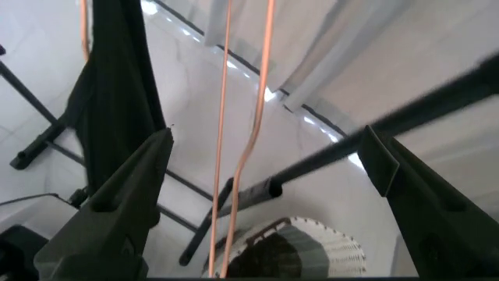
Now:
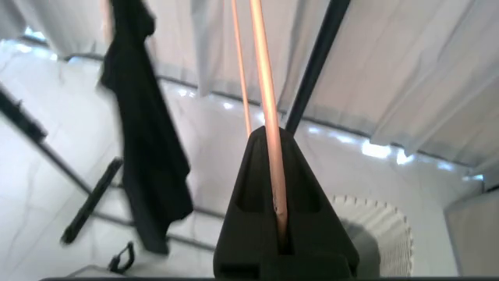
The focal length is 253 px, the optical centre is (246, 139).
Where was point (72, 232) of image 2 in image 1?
[27, 157]
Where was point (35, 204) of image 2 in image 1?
out of view
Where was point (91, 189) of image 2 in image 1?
[54, 117]
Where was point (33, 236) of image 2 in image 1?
out of view
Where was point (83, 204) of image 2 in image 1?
[43, 133]
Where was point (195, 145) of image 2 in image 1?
[182, 98]
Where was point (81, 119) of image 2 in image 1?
[61, 29]
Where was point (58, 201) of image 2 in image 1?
[15, 119]
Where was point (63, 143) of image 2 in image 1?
[34, 51]
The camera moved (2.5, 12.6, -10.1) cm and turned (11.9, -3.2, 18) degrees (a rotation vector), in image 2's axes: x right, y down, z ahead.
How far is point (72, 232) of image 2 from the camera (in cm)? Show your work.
Match in image 1: (27, 157)
Lens distortion: too large to triangulate
Depth ≈ 100.7 cm
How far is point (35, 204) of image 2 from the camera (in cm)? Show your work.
Match in image 1: out of view, so can't triangulate
Depth ≈ 107.6 cm
